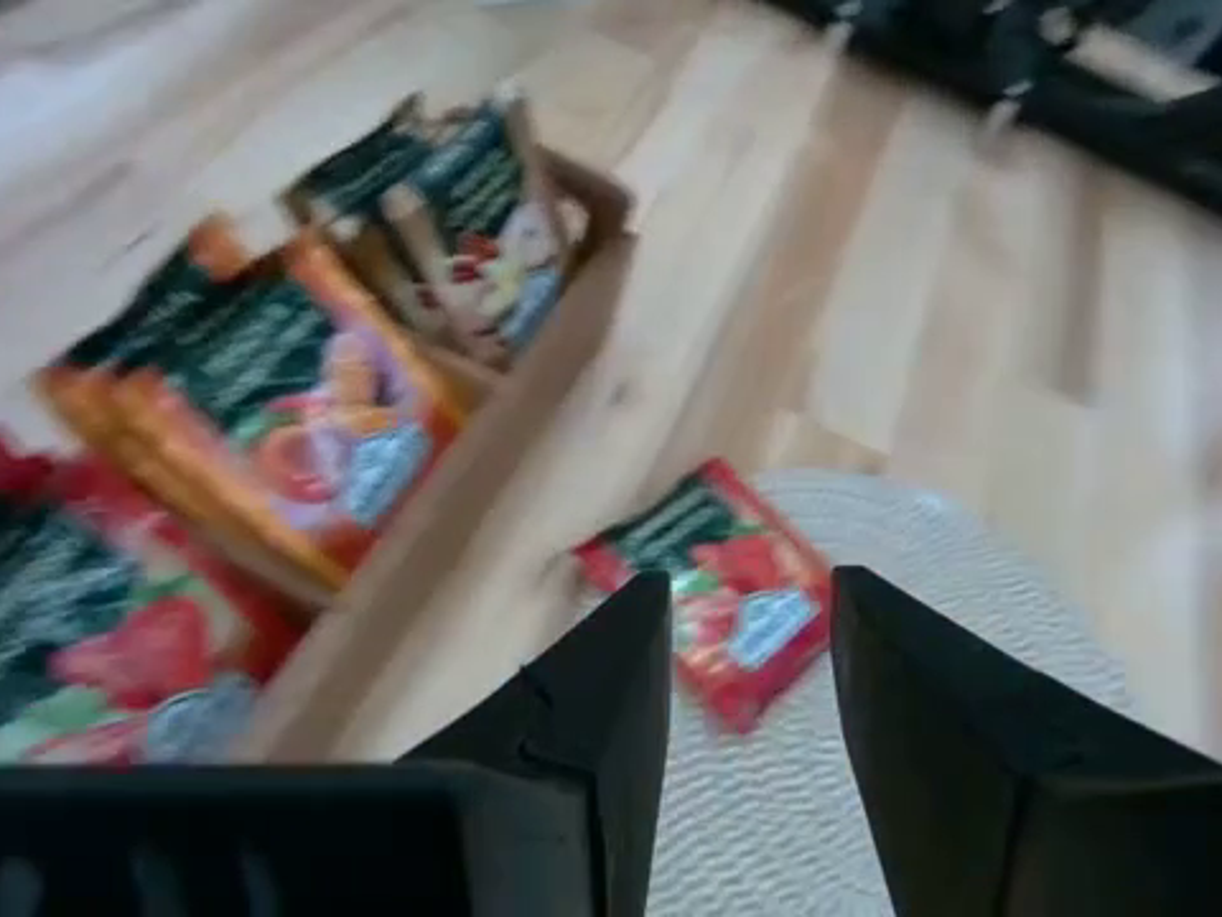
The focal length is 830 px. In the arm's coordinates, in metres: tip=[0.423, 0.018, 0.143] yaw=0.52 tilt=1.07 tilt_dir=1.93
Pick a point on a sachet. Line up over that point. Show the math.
Sachet: pixel (716, 592)
Where the gripper would land: (567, 872)
Gap right in the image ≈ 0.035 m
Gap up in the image ≈ 0.077 m
Image right, in the arm's axes = (cos(yaw), sin(yaw)) = (cos(0.52), sin(0.52)) = (0.868, 0.497)
Image up, in the arm's axes = (-sin(yaw), cos(yaw)) = (-0.497, 0.868)
Move = gap right * image right + gap up * image up = 0.035 * (0.868, 0.497) + 0.077 * (-0.497, 0.868) = (-0.008, 0.084) m
New position = tip + move = (0.423, 0.018) + (-0.008, 0.084) = (0.415, 0.102) m
Length of the move = sqrt((-0.008)^2 + 0.084^2) = 0.084 m
Lined up before moving (within 0.02 m)? 0.084 >= 0.02, so no
